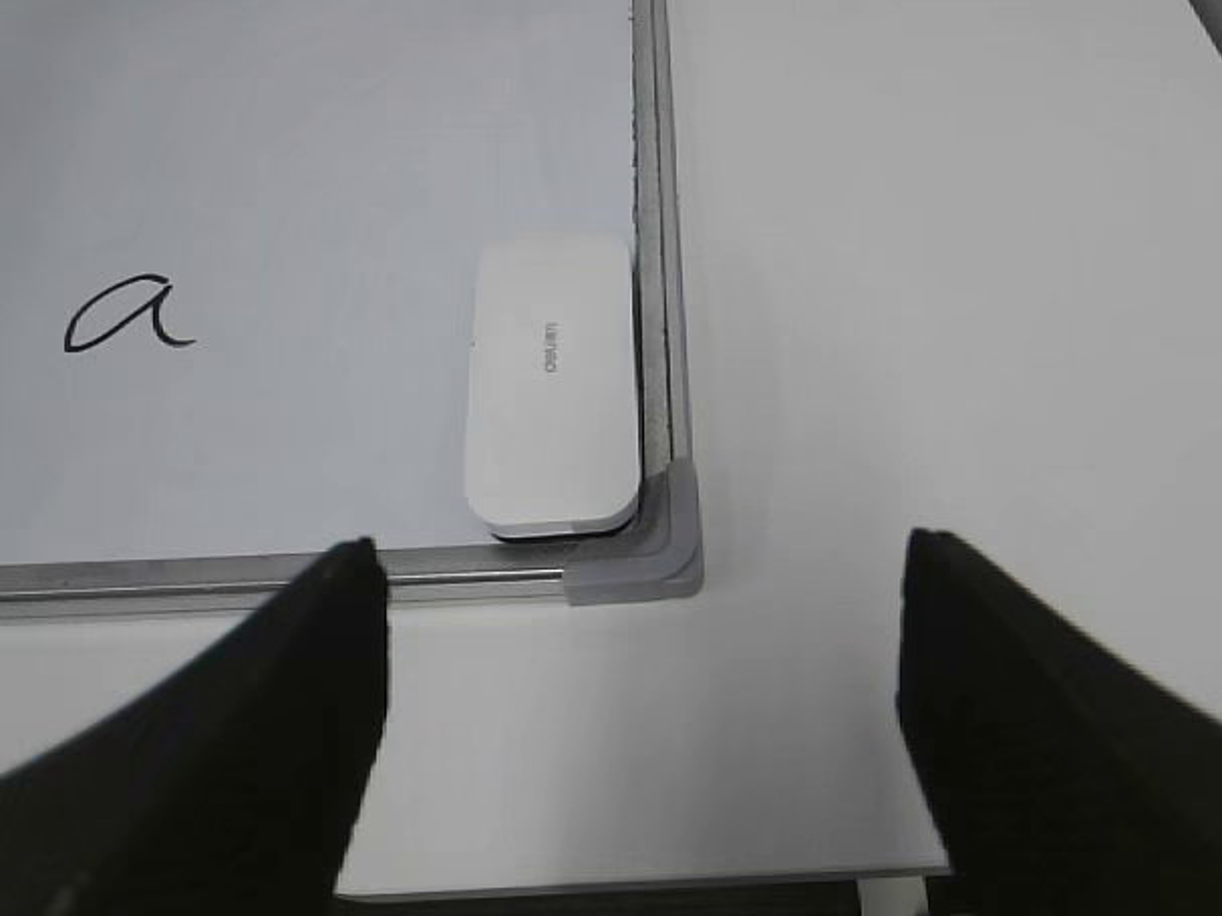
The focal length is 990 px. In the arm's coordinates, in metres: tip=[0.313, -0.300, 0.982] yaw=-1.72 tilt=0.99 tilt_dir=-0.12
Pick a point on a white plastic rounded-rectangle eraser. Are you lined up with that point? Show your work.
White plastic rounded-rectangle eraser: at (552, 431)
Where the gripper would land if lowered straight down: (657, 851)
Error right in the image ~ -0.033 m
Error up in the image ~ 0.131 m
Image right, in the arm's axes = (cos(yaw), sin(yaw)) = (cos(-1.72), sin(-1.72)) = (-0.149, -0.989)
Image up, in the arm's axes = (-sin(yaw), cos(yaw)) = (0.989, -0.149)
Move = error right * image right + error up * image up = -0.033 * (-0.149, -0.989) + 0.131 * (0.989, -0.149) = (0.134, 0.013) m
New position = tip + move = (0.313, -0.300) + (0.134, 0.013) = (0.447, -0.287) m
Length of the move = sqrt(0.134**2 + 0.013**2) = 0.135 m
Lined up (within 0.02 m)? 0.135 >= 0.02, so no
